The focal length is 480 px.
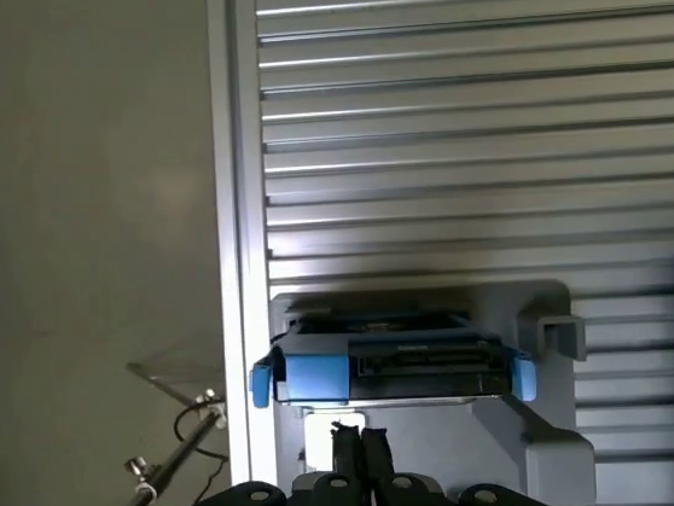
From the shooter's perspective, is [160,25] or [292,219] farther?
[160,25]

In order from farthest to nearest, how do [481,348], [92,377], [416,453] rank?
[92,377] > [416,453] > [481,348]

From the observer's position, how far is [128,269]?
121.3 centimetres

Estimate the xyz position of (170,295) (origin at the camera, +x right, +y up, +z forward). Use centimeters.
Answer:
(-42.7, -10.9, 120.4)

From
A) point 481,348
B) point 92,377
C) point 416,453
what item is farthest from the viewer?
point 92,377

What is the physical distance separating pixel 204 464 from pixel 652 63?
1225 mm

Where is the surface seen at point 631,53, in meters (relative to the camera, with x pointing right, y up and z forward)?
(0.213, 0.145, 0.353)

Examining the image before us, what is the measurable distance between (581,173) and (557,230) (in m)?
0.045

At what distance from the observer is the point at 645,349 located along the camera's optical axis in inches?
13.71

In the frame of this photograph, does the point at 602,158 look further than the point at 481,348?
Yes

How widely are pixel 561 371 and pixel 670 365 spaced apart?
8.0 centimetres

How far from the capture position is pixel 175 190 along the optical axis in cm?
121.2

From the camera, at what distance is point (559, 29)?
1.164 ft

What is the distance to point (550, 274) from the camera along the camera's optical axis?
1.152ft

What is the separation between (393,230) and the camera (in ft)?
1.162

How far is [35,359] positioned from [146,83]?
2.579 ft

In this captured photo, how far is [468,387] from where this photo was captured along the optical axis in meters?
0.196

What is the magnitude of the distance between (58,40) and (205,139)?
1.620 ft

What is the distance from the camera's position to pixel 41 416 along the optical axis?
1.217 meters

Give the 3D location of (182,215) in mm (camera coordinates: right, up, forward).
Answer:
(-396, 96, 1209)

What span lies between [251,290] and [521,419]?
20.4 cm

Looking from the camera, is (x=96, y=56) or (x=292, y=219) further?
(x=96, y=56)

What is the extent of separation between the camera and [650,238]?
0.350 meters
